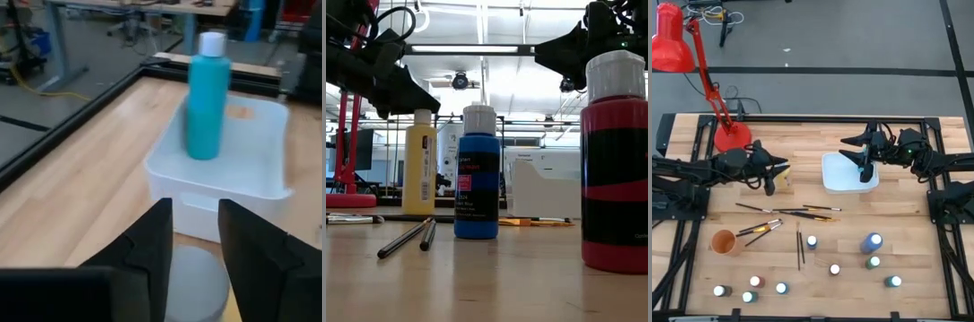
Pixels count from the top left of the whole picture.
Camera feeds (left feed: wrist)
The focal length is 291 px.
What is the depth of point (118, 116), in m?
0.513
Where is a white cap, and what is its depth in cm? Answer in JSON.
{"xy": [190, 285], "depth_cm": 9.1}
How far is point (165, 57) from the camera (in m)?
0.772
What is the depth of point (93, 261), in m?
0.064
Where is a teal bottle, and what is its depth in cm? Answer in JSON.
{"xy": [205, 97], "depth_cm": 35.1}
